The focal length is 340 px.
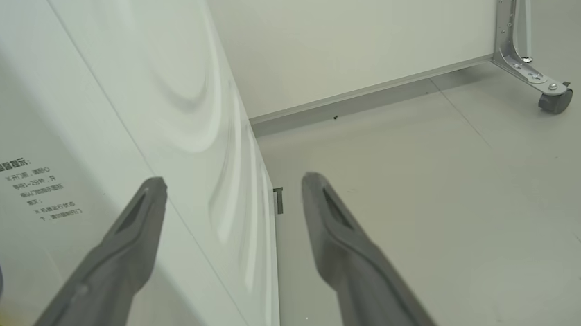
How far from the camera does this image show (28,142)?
0.16 m

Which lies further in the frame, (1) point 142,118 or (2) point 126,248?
(1) point 142,118

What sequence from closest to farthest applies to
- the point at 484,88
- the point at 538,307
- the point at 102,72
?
1. the point at 102,72
2. the point at 538,307
3. the point at 484,88

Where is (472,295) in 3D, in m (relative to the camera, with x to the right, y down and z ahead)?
(0.259, 0.191, 0.544)

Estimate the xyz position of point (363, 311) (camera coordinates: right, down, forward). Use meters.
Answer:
(0.015, 0.031, 0.075)

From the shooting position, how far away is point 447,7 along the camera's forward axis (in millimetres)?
785

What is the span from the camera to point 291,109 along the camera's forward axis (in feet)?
2.91

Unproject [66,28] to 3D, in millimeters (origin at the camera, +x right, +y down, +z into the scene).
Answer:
(-129, -79, 175)

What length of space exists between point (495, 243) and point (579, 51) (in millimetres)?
647

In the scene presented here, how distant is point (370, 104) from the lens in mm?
977

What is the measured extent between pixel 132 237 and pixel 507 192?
726mm

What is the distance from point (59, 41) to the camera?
0.554 ft

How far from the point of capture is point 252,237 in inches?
19.73

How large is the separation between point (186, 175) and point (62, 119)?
0.15 meters

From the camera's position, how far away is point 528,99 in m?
0.84

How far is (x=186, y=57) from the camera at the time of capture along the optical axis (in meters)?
0.37

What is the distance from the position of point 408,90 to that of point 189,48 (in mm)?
741

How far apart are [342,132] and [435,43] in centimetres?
29.7

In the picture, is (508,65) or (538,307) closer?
(538,307)

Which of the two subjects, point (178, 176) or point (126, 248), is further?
point (178, 176)

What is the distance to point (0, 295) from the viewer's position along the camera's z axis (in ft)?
0.92

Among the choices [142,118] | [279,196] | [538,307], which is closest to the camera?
[142,118]

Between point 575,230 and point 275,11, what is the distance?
649mm
